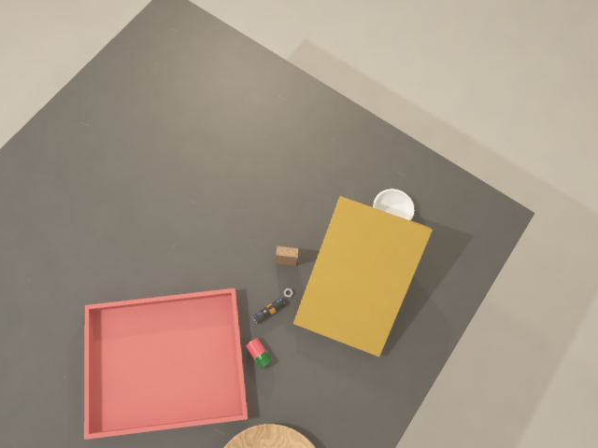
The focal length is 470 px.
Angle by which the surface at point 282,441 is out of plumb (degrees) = 59
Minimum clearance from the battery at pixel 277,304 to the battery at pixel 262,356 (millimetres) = 26
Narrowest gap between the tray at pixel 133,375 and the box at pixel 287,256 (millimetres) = 95
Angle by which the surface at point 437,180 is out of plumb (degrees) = 90
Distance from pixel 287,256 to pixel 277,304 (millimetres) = 98
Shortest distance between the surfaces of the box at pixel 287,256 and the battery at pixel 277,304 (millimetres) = 67
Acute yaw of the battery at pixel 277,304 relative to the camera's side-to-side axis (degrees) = 35
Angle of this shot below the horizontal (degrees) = 71
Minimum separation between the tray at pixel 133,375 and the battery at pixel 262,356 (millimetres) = 9
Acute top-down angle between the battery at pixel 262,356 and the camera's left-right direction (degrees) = 53
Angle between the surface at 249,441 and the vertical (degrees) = 58
